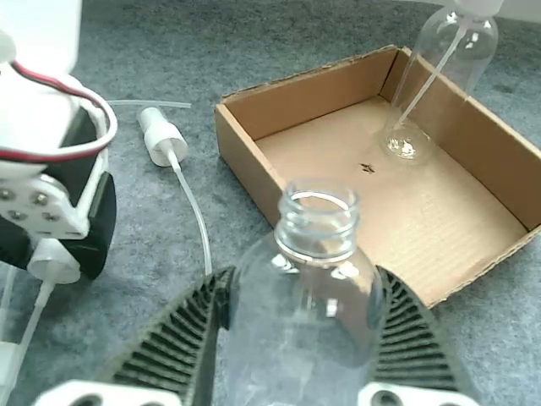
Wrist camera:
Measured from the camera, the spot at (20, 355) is 7 inches away.
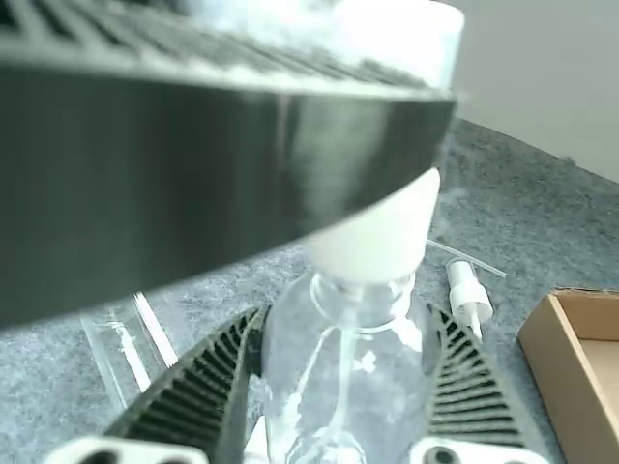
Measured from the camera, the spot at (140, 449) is 3 inches away.
